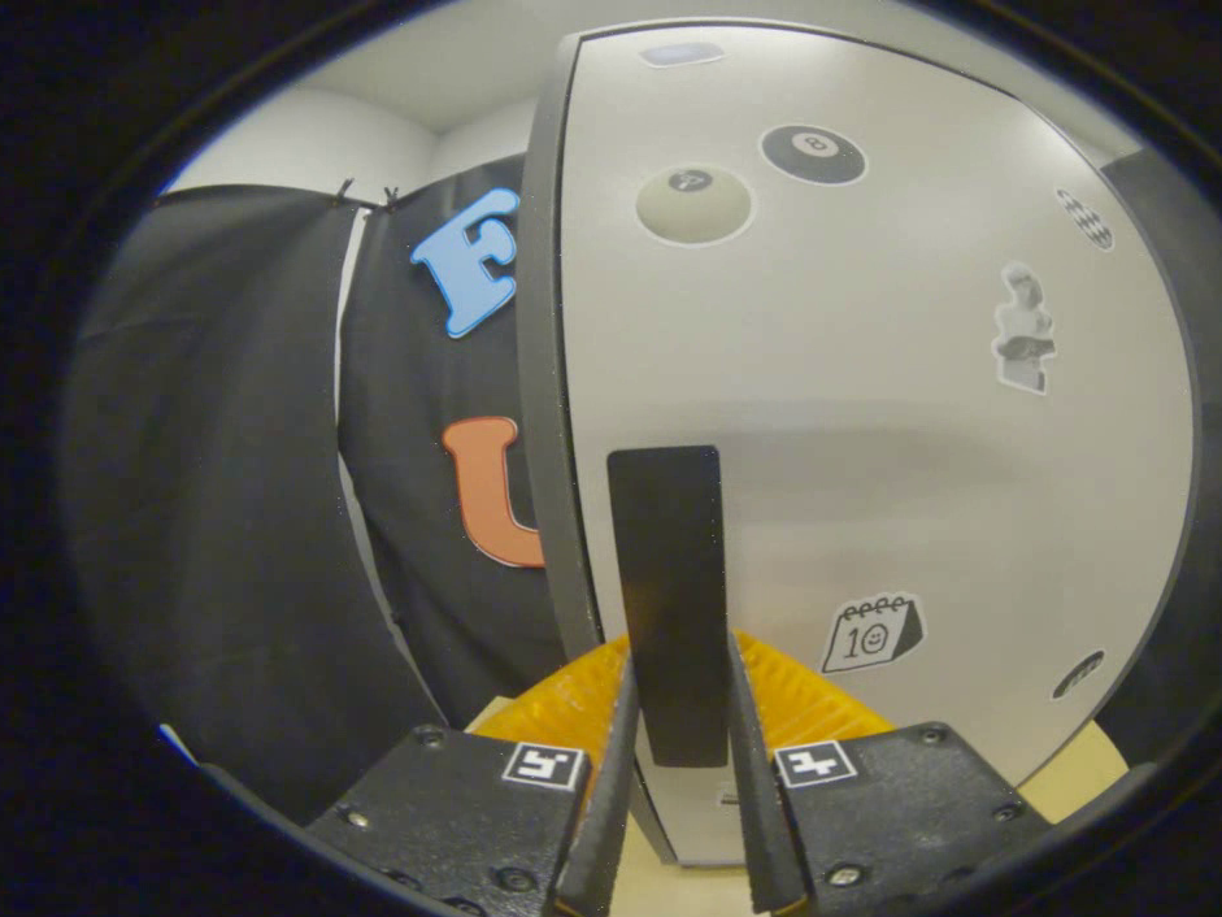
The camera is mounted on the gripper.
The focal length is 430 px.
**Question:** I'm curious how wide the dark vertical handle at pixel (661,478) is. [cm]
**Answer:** About 2.8 centimetres across.

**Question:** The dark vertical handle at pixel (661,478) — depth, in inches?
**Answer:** Around 4.2 inches.

